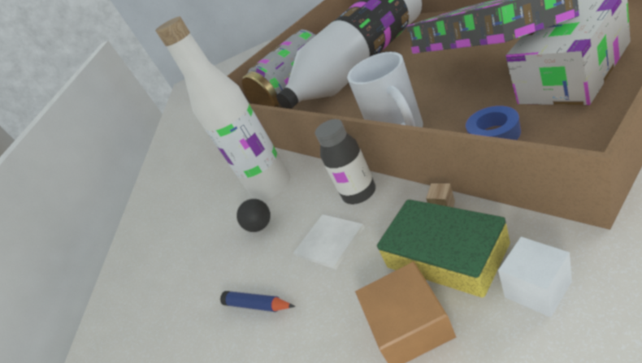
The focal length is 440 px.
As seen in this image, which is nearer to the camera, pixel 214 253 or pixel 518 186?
pixel 518 186

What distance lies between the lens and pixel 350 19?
0.681 m

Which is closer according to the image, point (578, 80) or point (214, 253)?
point (578, 80)

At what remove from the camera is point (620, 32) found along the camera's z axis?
46.8 cm

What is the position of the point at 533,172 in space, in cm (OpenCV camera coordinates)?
(17.3, -0.7, 35.3)

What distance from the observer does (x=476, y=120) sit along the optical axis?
0.476 meters

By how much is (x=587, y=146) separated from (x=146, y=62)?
8.932ft

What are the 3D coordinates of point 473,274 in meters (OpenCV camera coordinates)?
(0.114, 0.069, 0.324)

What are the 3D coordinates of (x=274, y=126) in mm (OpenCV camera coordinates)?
(-65, -77, 608)

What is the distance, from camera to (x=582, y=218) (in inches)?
13.87

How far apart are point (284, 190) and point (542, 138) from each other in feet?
0.999

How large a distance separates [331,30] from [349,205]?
0.314m

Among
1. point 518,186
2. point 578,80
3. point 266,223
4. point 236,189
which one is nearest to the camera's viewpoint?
point 518,186

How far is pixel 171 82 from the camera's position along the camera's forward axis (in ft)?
3.607

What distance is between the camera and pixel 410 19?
75.0cm

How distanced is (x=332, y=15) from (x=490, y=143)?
0.608 metres

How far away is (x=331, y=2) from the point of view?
86.9 cm

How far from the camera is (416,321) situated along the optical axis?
1.028 ft

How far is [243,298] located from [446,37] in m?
0.377

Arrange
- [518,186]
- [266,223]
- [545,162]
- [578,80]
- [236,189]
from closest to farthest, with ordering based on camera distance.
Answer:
[545,162] → [518,186] → [578,80] → [266,223] → [236,189]

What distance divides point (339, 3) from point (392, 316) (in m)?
0.723

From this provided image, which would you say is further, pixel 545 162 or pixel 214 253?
pixel 214 253

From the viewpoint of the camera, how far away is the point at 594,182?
32.1cm
